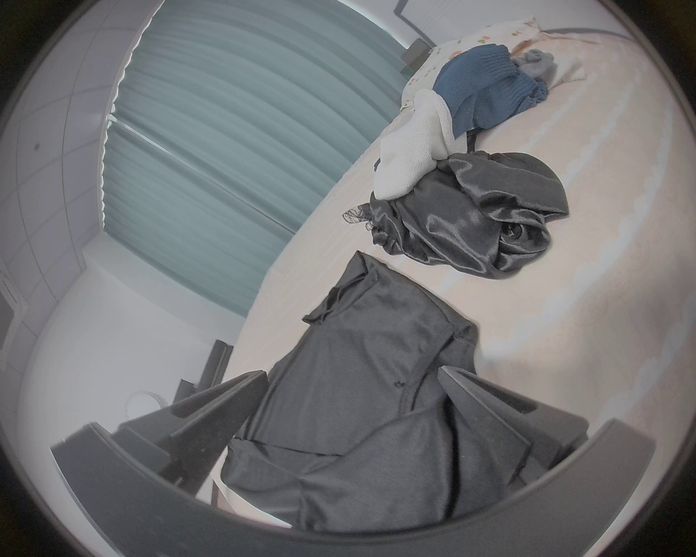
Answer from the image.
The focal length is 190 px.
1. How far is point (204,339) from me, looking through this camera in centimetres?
195.7 centimetres
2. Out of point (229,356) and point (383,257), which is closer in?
point (383,257)
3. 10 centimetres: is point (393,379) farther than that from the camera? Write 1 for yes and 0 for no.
1
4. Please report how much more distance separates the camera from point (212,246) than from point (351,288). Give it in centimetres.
141.4 centimetres
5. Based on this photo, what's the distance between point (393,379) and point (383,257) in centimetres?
17.1 centimetres
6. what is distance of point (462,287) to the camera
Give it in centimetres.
15.0 centimetres
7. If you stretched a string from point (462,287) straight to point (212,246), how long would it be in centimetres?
219.2 centimetres
